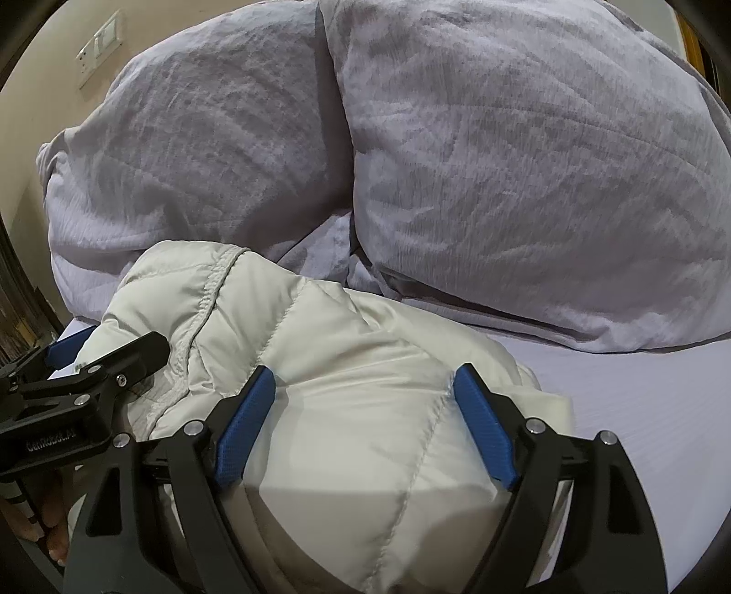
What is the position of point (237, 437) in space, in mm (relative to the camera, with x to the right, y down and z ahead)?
(-39, 44, 74)

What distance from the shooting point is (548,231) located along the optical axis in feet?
0.459

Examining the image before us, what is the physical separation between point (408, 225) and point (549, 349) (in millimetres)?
135

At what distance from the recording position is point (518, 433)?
0.223ft

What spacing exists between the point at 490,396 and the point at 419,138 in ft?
0.502

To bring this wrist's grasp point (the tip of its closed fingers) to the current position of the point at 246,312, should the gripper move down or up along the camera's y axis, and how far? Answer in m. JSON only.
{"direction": "up", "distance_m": 0.029}

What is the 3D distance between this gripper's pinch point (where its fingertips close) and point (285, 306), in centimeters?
5.0

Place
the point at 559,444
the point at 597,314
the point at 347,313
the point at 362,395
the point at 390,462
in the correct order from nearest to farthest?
the point at 559,444 < the point at 390,462 < the point at 362,395 < the point at 347,313 < the point at 597,314

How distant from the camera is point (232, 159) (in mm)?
197

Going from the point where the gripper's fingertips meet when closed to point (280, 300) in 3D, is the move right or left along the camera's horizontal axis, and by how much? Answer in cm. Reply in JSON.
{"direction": "left", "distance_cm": 4.1}

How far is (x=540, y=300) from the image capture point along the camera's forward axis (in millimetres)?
164

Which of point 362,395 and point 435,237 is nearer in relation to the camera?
point 362,395

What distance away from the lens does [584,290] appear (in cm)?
14.5

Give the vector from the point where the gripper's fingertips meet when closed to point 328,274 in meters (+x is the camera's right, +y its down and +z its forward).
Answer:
(-0.031, -0.056, 0.114)

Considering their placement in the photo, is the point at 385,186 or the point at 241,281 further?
the point at 385,186

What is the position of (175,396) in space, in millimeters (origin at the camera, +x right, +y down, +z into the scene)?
(-90, 47, 107)

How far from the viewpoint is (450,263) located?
7.29 inches

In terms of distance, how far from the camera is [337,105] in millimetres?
204

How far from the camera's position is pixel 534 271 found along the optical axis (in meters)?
0.156

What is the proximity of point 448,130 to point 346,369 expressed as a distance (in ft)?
0.482

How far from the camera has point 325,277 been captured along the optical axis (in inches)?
9.58

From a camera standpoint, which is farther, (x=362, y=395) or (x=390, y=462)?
(x=362, y=395)

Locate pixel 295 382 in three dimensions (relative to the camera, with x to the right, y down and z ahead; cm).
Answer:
(-2.9, 3.6, 11.4)

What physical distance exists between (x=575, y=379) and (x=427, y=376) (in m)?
0.114

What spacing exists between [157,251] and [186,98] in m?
0.151

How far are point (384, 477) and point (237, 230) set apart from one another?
220 millimetres

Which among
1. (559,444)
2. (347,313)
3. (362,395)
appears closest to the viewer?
(559,444)
